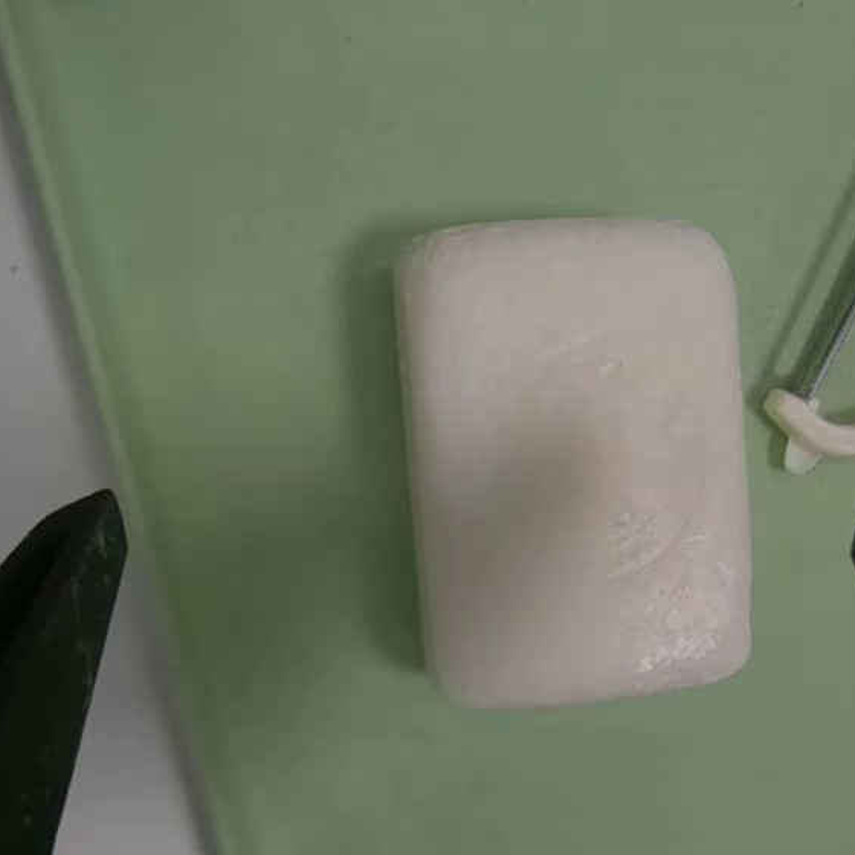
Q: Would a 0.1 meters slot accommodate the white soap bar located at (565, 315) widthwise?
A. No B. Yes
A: B
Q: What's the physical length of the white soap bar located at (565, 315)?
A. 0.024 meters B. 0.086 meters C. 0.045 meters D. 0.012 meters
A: B
